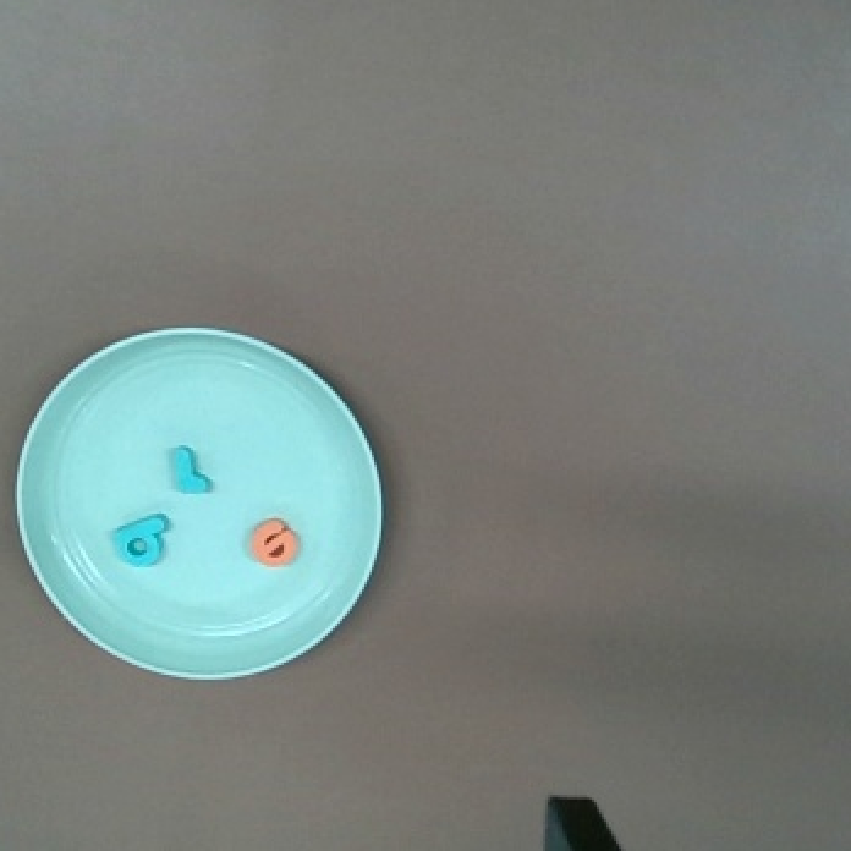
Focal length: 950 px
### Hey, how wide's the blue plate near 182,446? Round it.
20 centimetres

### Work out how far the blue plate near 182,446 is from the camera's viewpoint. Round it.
52 centimetres

